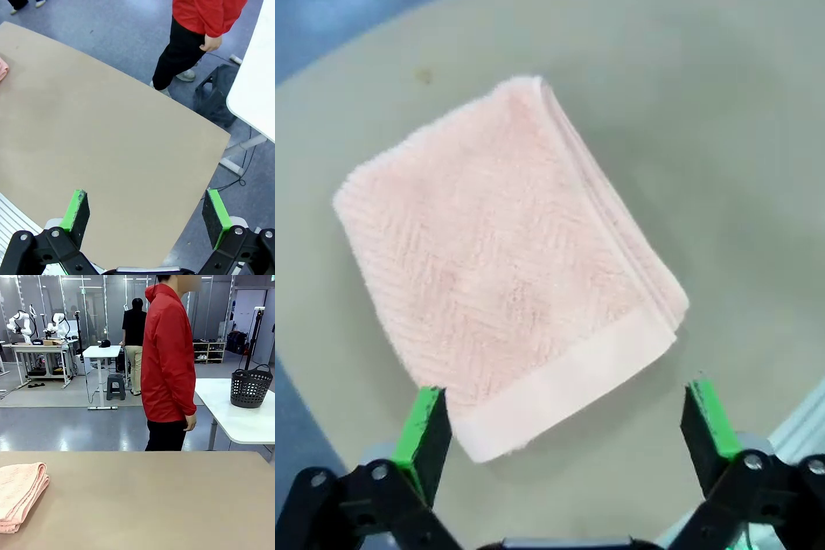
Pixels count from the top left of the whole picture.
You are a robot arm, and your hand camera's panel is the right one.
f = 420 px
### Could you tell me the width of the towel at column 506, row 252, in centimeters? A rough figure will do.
21 cm.

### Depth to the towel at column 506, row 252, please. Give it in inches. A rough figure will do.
12 in.

